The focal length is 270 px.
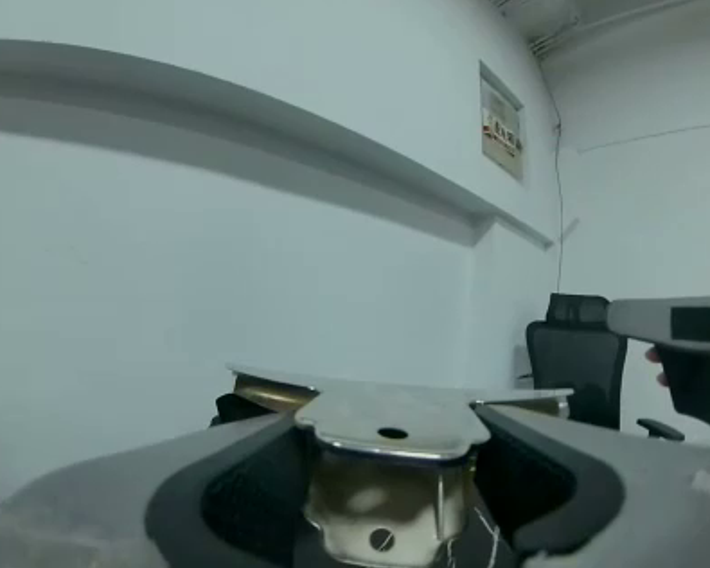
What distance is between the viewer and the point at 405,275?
94.6 centimetres

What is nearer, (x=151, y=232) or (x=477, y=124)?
(x=151, y=232)

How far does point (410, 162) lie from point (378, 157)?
0.10 meters

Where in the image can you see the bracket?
(390,468)

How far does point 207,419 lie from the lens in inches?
24.68

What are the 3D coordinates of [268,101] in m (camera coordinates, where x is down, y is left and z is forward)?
(-0.415, 0.205, 0.540)

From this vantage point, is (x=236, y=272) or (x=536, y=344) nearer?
(x=236, y=272)

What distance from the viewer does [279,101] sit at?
1.763 ft

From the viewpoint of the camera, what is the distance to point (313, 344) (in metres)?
0.78

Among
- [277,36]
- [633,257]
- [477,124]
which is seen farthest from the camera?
[633,257]

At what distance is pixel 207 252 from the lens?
24.57 inches

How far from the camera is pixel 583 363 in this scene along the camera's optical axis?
937mm

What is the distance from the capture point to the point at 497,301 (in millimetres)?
1090

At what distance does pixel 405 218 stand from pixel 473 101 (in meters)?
0.59

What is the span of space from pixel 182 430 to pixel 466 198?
1.17 metres

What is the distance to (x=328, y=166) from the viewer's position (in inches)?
30.46

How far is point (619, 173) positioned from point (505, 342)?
3.913ft

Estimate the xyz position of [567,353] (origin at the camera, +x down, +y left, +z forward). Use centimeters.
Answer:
(31.7, -92.2, 97.6)
